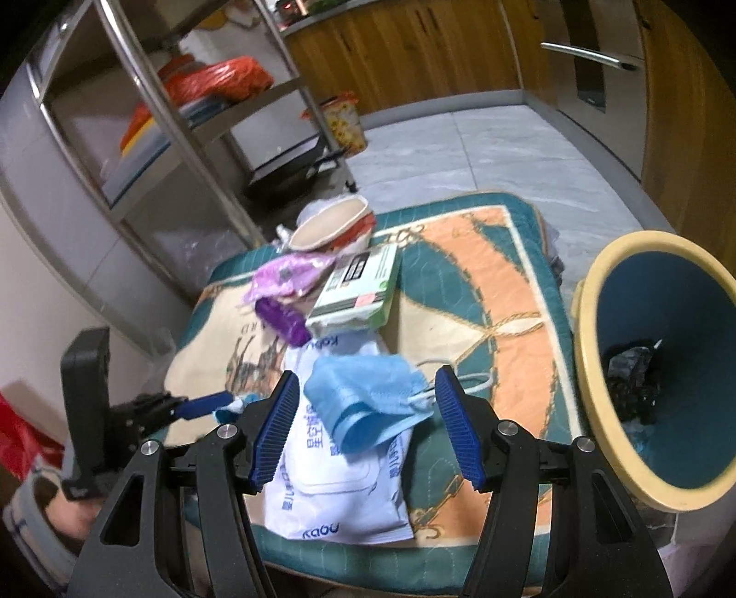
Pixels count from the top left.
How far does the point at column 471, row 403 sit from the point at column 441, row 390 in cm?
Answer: 2.0 cm
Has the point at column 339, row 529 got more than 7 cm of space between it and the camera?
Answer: yes
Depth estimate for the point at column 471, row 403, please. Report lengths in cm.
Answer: 9.3 cm
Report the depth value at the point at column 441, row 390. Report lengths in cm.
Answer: 11.2 cm
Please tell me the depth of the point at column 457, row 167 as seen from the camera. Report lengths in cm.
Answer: 85.4 cm
